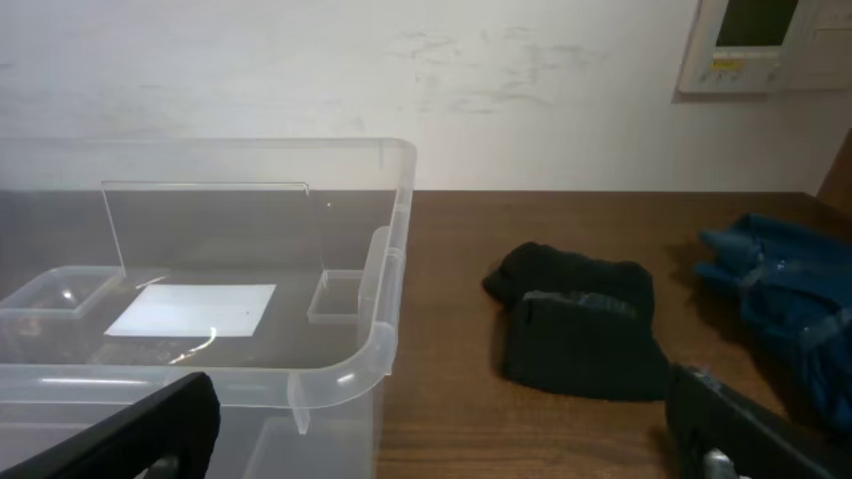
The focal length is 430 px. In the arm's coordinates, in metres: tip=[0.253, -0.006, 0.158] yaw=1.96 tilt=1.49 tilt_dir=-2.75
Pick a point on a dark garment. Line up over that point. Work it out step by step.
Dark garment: at (581, 351)
Spot straight below the gripper: below the picture
Error right in the picture ~ 0.112 m
Error up in the picture ~ 0.164 m
Picture right, in the arm's axes = (cos(yaw), sin(yaw)) = (cos(1.96), sin(1.96)) = (-0.379, 0.925)
Picture up, in the arm's axes = (-sin(yaw), cos(yaw)) = (-0.925, -0.379)
Move = error right * picture right + error up * picture up = 0.112 * (-0.379, 0.925) + 0.164 * (-0.925, -0.379) = (-0.194, 0.041) m
Target = tip + move = (0.253, -0.006) + (-0.194, 0.041) = (0.059, 0.035) m
Distance to move = sqrt((-0.194)**2 + 0.041**2) = 0.198 m
Lined up already (within 0.02 m)? 0.198 >= 0.02, so no
